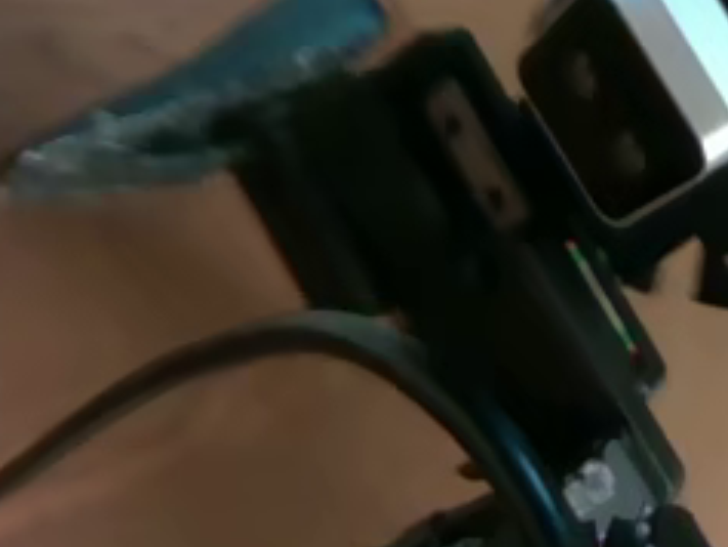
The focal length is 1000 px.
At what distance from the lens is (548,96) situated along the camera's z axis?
202 millimetres

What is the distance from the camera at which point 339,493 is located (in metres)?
0.667

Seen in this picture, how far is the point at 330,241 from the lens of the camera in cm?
24.8

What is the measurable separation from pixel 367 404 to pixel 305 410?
0.190 ft

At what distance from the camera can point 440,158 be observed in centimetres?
23.6

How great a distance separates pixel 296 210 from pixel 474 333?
0.173 ft

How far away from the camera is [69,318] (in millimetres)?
597

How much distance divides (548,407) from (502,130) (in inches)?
2.49

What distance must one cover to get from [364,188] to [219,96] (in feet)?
0.172

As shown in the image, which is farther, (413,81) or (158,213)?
(158,213)

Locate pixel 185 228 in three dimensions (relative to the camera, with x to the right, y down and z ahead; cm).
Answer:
(-11.0, -3.0, 68.9)

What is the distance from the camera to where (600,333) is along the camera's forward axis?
0.216 metres

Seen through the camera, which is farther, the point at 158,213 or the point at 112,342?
the point at 158,213

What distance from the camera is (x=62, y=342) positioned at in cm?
58.6

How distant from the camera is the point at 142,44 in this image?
74.8 cm

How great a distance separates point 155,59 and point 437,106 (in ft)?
1.810

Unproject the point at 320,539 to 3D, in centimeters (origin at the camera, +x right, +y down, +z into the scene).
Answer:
(-2.2, 16.1, 63.9)

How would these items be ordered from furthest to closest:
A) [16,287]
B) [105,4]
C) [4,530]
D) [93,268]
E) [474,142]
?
[105,4]
[93,268]
[16,287]
[4,530]
[474,142]

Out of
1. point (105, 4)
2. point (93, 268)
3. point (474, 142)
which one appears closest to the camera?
point (474, 142)

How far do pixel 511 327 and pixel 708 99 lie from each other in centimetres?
7.5

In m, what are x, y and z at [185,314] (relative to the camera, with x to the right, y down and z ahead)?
(-0.104, 0.024, 0.653)

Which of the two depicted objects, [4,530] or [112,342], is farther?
[112,342]

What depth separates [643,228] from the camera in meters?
0.209
